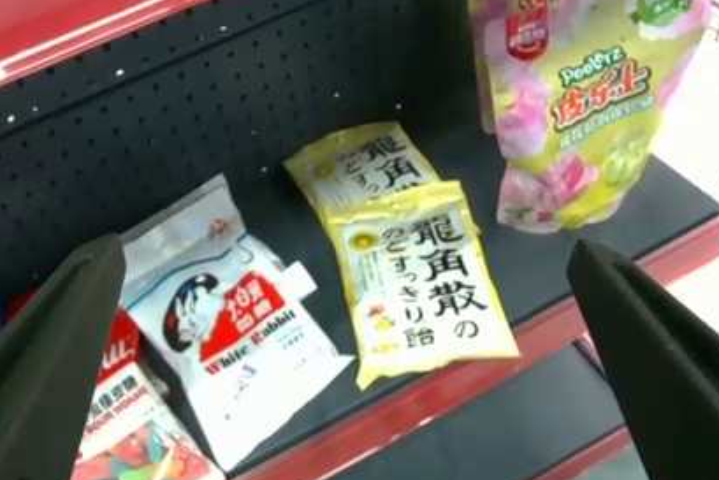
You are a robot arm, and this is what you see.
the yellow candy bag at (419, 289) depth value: 504 millimetres
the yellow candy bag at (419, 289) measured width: 124 millimetres
